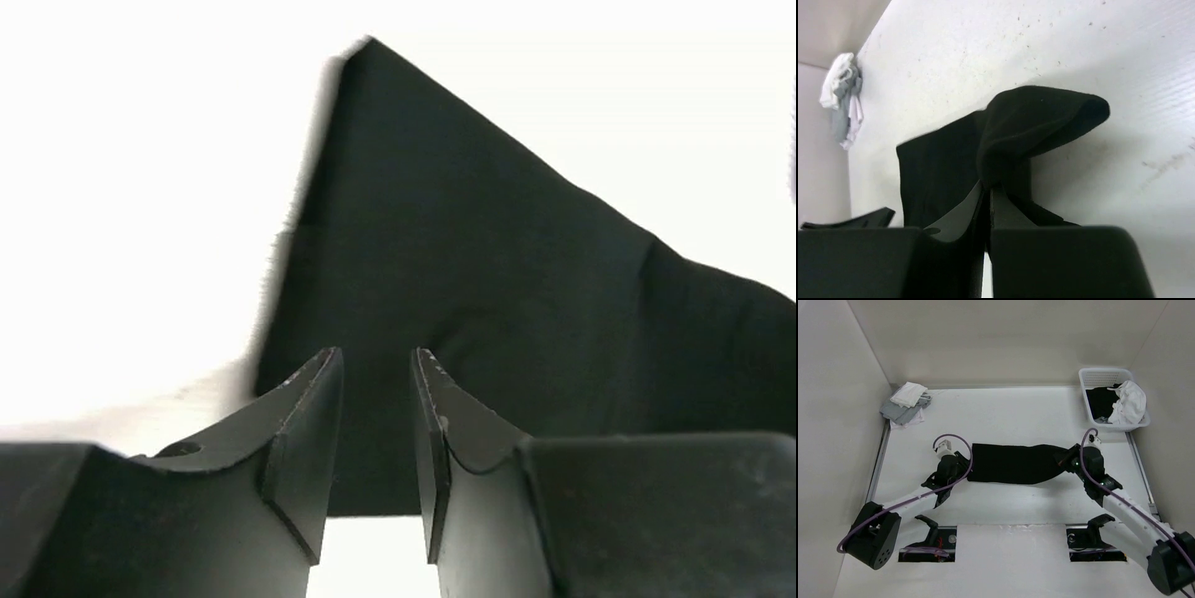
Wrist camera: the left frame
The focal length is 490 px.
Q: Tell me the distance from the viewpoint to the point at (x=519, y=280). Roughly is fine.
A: The depth is 0.21 m.
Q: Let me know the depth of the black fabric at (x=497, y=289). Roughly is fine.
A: The camera is 0.21 m from the black fabric at (x=497, y=289).
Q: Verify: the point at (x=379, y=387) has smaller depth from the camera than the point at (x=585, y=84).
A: Yes
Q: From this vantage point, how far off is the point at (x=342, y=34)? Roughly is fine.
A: Its depth is about 0.19 m.
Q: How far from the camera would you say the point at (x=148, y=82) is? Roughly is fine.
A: Close to 0.15 m.
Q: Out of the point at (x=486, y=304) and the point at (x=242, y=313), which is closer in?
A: The point at (x=242, y=313) is closest.
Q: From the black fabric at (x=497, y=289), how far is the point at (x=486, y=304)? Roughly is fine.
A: Roughly 0.01 m in a straight line.
